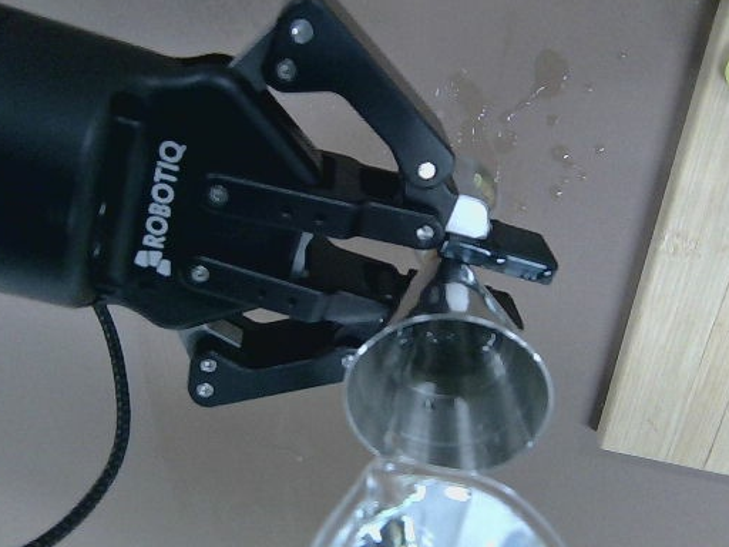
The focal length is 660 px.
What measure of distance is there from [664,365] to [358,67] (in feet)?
1.01

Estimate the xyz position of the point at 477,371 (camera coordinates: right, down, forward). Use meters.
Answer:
(0.032, 0.027, 0.185)

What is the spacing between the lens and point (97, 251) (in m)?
0.17

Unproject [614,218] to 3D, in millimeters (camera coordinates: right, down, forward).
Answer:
(143, -31, 374)

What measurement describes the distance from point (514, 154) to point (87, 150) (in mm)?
267

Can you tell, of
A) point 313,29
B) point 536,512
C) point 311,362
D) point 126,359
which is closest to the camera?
point 313,29

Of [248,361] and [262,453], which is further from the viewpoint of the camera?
[262,453]

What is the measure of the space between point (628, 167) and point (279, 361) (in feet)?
0.81

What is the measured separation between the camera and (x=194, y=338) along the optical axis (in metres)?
0.21

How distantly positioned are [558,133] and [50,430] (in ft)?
1.51

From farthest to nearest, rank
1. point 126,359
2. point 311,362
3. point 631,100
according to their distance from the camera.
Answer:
point 126,359, point 631,100, point 311,362

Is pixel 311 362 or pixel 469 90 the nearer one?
pixel 311 362

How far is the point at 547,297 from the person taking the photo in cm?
40.2

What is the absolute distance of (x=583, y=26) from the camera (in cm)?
33.9

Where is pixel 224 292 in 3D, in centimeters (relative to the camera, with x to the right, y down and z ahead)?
(-3.9, 0.5, 18.4)

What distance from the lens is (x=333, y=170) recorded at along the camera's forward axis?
184 mm

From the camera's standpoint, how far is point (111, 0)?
39.0cm

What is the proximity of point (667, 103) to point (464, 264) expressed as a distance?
0.22m

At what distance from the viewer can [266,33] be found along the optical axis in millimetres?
155

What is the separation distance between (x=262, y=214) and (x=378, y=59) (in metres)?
0.05

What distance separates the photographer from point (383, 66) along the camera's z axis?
0.16 metres

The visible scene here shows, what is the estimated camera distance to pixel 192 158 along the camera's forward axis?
0.549 ft

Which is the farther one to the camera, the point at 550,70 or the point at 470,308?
the point at 550,70
